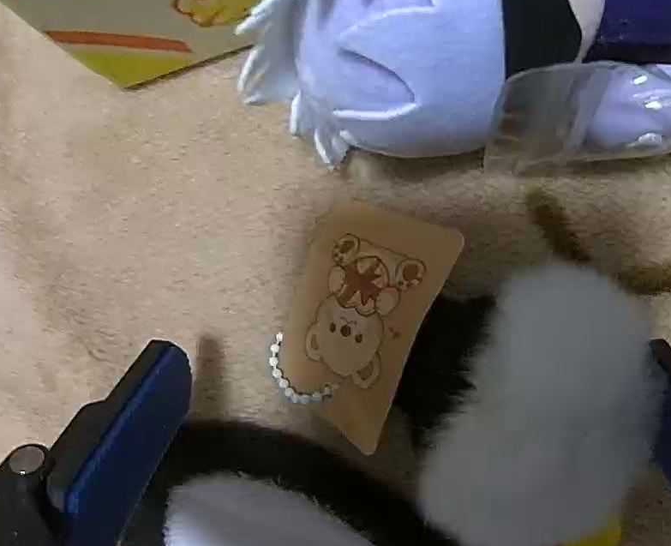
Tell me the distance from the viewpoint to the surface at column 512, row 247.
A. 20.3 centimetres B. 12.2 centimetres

B

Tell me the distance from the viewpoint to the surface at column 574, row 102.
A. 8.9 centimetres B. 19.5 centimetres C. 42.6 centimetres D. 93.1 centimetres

A

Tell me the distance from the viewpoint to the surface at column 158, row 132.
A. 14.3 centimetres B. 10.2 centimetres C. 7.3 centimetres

A

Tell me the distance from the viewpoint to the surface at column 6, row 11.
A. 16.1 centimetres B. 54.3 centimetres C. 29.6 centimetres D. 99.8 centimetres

A

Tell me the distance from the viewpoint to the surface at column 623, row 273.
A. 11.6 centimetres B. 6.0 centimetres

A

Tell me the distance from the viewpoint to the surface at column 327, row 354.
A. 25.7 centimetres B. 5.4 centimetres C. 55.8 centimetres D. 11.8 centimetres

D

